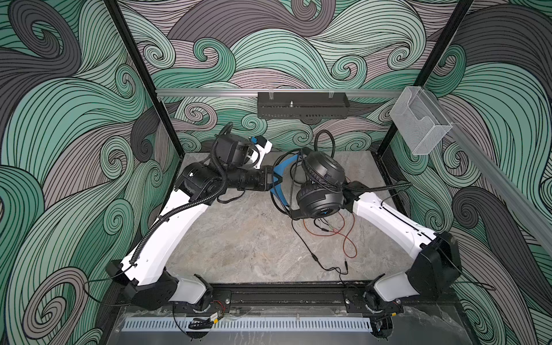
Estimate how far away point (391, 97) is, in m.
1.026
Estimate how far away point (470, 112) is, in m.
0.725
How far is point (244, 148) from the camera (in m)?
0.460
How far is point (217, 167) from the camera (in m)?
0.437
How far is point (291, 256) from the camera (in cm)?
85.8
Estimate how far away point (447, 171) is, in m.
0.818
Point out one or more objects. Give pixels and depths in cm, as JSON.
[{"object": "black perforated metal tray", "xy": [304, 105], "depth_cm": 98.3}, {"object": "black base rail", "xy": [352, 298], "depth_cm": 74.6}]
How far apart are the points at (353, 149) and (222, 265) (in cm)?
97.4
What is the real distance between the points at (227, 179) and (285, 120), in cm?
74.1
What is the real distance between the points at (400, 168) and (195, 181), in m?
1.088
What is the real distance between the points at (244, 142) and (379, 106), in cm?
90.5
